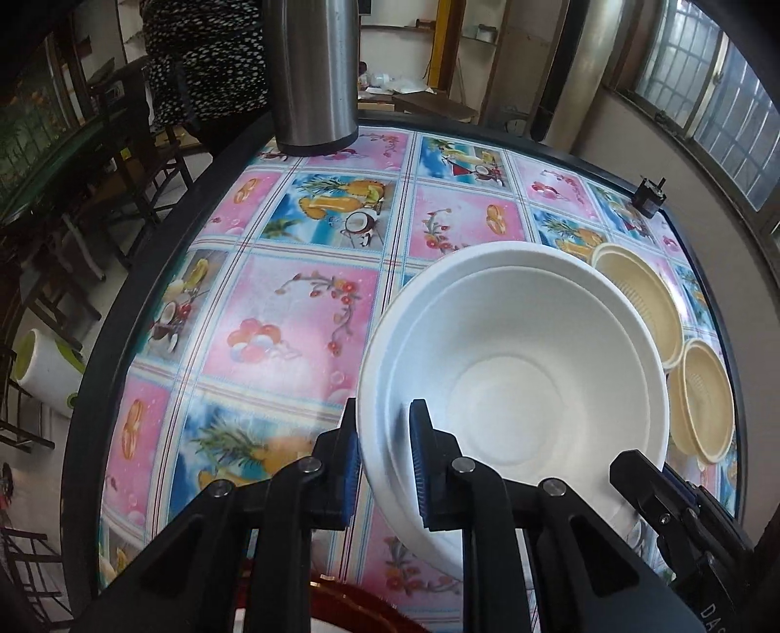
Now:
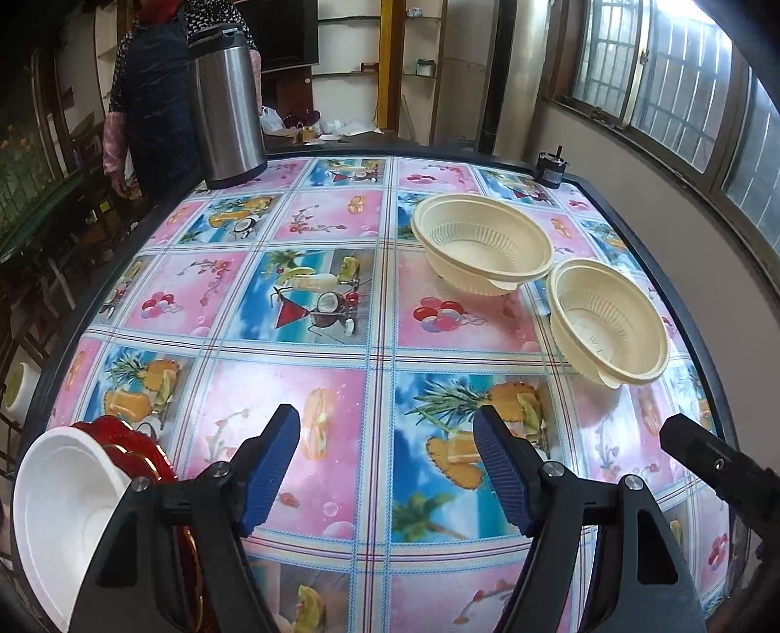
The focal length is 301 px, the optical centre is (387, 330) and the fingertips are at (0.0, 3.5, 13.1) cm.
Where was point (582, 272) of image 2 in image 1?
[692, 350]
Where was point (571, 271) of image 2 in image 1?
[688, 351]
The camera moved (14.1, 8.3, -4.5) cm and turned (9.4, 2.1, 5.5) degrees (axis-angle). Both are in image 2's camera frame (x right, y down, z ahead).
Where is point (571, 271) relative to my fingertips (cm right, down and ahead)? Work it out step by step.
Same point in image 1: (688, 351)
Lens distortion: too large to triangulate
Estimated depth ≈ 25.2 cm
Right of the camera ≈ 18.1 cm
Down from the camera ≈ -5.7 cm
Offset = (right, down, depth) − fingertips = (18.1, -5.7, 25.2) − (0.0, 3.5, 13.1) = (18.1, -9.2, 12.1) cm
Between the fingers? no
